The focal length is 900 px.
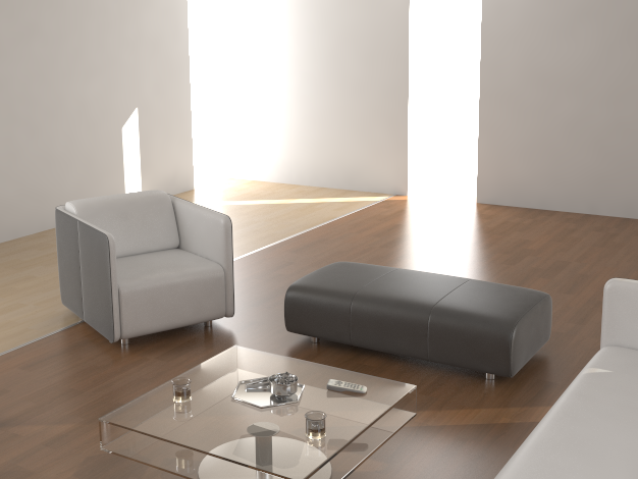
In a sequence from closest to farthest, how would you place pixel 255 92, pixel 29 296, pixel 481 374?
1. pixel 481 374
2. pixel 29 296
3. pixel 255 92

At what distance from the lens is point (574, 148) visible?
803 centimetres

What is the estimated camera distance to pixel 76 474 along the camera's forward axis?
3608 mm

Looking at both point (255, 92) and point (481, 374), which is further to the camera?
point (255, 92)

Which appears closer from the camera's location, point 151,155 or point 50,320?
point 50,320

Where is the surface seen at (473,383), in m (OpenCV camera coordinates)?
(0.75, 0.70, 4.50)

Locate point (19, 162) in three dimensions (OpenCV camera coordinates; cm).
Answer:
(-247, -63, 729)

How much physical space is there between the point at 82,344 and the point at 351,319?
1.51 meters

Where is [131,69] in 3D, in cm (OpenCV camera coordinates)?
(-175, -159, 833)

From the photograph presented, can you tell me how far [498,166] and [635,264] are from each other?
2.13 meters

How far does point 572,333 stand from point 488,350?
0.97 meters

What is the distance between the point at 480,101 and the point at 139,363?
4758mm

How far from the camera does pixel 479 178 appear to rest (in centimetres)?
853

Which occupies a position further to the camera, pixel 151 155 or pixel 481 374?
pixel 151 155

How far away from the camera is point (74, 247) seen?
5158 millimetres

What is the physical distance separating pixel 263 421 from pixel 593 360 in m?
1.39

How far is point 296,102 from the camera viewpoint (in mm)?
9342

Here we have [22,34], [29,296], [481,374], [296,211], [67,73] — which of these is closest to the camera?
[481,374]

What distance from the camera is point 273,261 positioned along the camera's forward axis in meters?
6.65

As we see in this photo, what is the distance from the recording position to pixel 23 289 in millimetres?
5986

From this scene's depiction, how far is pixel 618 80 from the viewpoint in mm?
7721

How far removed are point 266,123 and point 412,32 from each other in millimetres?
1897

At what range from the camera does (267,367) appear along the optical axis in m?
3.91
